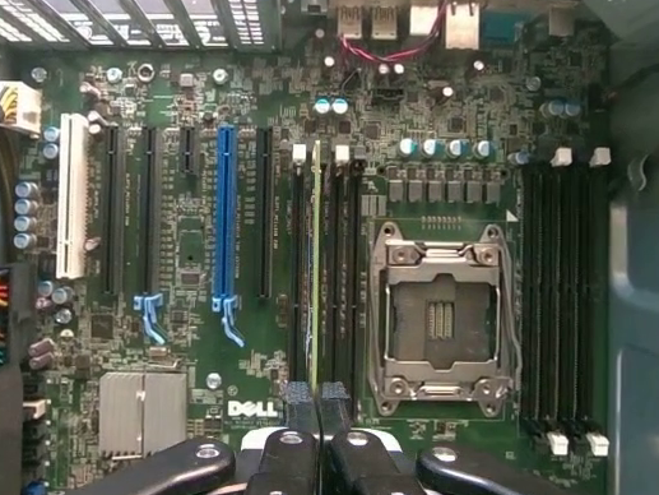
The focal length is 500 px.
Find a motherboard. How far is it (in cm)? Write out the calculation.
Position in the image: (247, 225)
Edge pixels: (32, 259), (597, 260)
Size in pixels = √((597 − 32)² + (260 − 259)²) = 565 px
Actual size ≈ 30.5 cm
Depth = focal length × actual size ÷ size in pixels = 500 × 30.5 ÷ 565 = 27.0 cm
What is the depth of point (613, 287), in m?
0.267
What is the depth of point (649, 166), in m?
0.243
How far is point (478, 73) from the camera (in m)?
0.273
